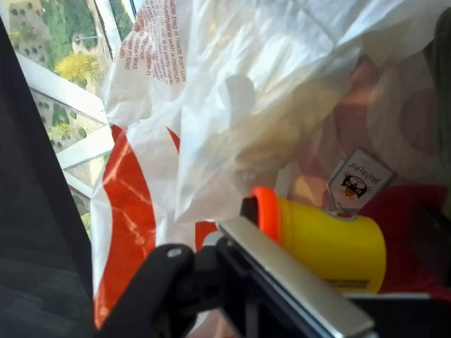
Is the printed tag @ x=361, y=177 more than 16 millimetres in width?
Options: No | Yes
=> Yes
distance from camera to the printed tag @ x=361, y=177?
Options: 258 millimetres | 378 millimetres
=> 258 millimetres
